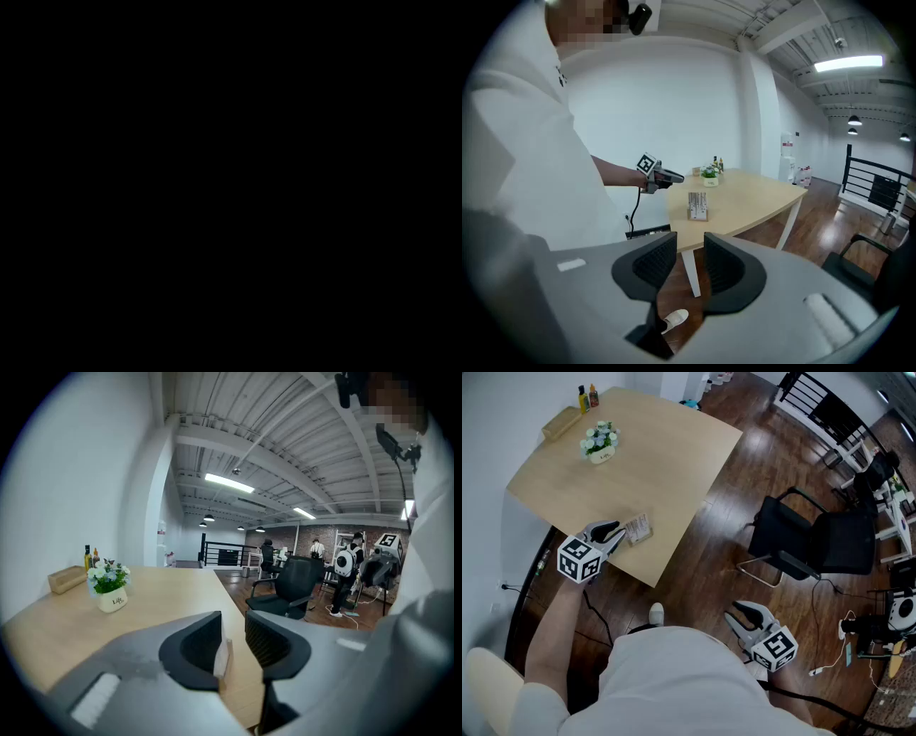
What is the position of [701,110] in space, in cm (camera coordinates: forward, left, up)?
(116.8, -13.7, 85.4)

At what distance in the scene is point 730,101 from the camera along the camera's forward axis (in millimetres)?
1230

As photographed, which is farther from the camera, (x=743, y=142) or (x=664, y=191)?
(x=743, y=142)

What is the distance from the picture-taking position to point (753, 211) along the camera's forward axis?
500 millimetres

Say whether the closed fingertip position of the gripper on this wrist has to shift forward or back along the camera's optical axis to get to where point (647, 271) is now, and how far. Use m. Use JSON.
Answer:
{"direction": "back", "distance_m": 0.042}

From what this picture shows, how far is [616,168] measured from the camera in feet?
1.18

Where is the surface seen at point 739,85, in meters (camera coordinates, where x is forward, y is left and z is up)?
(1.186, -0.729, 1.398)

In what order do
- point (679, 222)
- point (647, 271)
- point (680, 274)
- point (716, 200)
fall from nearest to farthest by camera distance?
point (647, 271) → point (679, 222) → point (716, 200) → point (680, 274)

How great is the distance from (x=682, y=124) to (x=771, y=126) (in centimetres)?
128.5

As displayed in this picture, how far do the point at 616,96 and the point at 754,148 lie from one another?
6.118ft

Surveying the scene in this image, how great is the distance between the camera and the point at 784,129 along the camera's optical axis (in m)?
1.65

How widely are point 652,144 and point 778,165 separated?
1922 mm

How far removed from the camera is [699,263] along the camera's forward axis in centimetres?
89.2

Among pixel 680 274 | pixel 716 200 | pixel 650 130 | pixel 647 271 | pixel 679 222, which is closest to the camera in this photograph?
pixel 647 271

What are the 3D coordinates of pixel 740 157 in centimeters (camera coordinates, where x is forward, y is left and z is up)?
(149.6, -75.0, 34.6)

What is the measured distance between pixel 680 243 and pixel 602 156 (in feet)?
3.89

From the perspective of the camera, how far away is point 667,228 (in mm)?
1370

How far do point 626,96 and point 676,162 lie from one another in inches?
37.02

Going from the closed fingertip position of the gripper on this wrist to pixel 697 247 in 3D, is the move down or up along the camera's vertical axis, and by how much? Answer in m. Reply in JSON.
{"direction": "down", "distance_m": 0.211}

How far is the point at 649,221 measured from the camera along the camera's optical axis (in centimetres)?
128.1

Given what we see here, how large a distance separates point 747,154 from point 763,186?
0.93 meters

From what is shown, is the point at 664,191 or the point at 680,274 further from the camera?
the point at 664,191

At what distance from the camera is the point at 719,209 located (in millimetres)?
559

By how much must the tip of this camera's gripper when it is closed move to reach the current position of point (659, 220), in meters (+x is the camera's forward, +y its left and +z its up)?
(1.213, 0.391, -0.459)

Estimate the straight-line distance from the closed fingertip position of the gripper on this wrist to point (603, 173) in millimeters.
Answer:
372

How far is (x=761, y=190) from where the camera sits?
70.2 cm

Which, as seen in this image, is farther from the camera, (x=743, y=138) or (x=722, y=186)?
(x=743, y=138)
